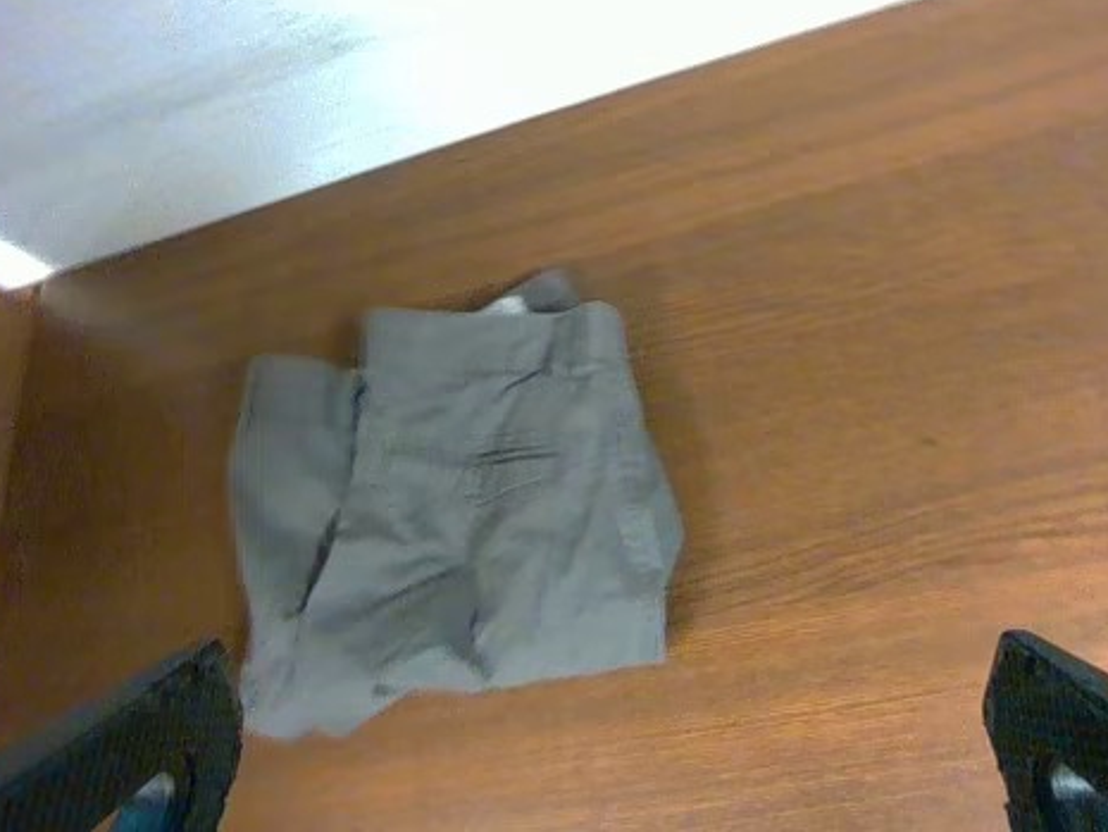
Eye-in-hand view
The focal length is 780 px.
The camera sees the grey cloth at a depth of 0.491 meters.
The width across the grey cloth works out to 0.264 meters.
